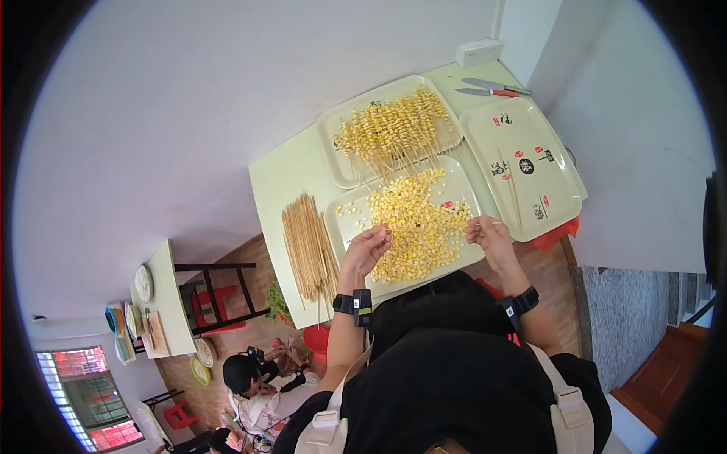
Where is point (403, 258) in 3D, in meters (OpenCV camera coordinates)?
(0.084, 0.068, 0.562)

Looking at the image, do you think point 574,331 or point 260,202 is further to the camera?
point 574,331

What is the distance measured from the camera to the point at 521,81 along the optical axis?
19.94 inches

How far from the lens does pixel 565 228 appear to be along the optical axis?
2.536 feet

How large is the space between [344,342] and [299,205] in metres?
0.411

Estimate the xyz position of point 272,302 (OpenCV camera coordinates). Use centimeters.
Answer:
(-57.0, 42.2, 125.2)

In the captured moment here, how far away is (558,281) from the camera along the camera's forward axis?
94.0 cm

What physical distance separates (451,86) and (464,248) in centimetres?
49.0

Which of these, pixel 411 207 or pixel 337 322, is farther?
pixel 411 207

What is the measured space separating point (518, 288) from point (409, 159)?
40.3 cm

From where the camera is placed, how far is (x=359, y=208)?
616 millimetres

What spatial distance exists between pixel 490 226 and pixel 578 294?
1085mm

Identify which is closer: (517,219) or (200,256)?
(517,219)

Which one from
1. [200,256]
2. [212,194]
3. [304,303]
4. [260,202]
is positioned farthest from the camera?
[200,256]

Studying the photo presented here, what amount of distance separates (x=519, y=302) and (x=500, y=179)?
33.4 cm

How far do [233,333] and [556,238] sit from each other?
2259 millimetres

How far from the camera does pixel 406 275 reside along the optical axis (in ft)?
1.840

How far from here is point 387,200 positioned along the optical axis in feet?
1.951

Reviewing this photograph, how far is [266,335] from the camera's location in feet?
4.802

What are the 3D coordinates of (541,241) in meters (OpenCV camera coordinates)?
(0.799, 0.050, 0.867)

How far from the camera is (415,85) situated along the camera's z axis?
1.973ft

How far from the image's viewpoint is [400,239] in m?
0.570

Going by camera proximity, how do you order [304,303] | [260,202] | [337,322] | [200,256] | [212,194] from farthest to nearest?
[200,256], [212,194], [260,202], [304,303], [337,322]
